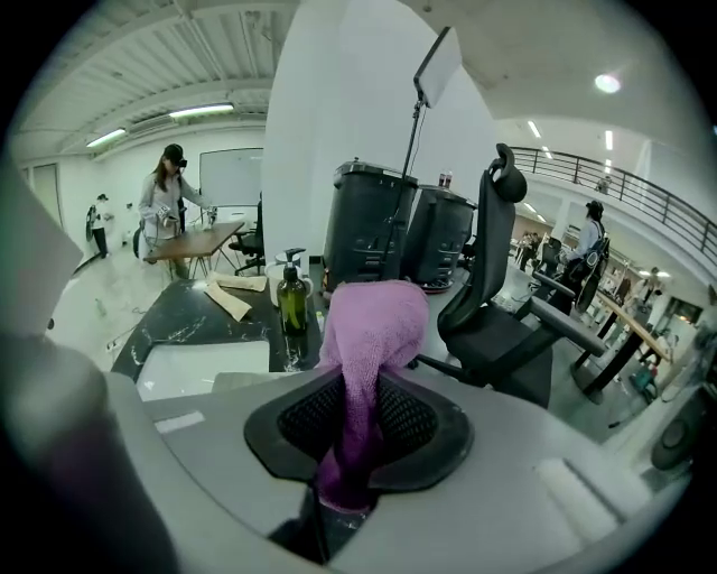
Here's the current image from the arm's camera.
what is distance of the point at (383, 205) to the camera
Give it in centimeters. Along the camera's viewing axis, the point at (383, 205) is 105.5 cm out.
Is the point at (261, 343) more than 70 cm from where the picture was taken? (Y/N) N.
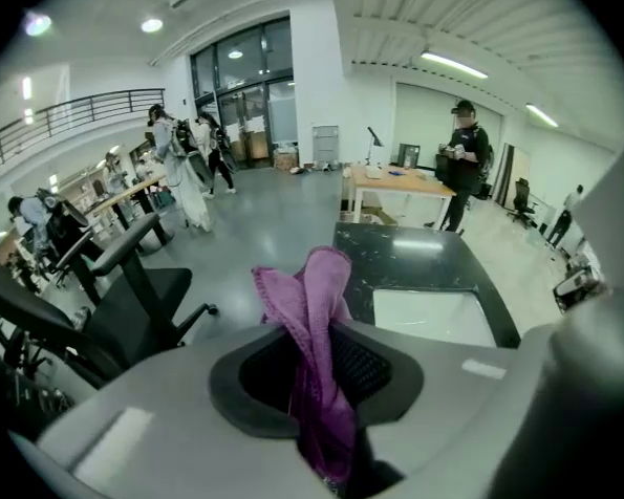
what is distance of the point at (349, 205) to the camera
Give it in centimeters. Along the camera's viewing axis, the point at (349, 205) is 230.2 cm out.
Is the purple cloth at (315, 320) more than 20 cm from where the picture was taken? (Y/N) N.
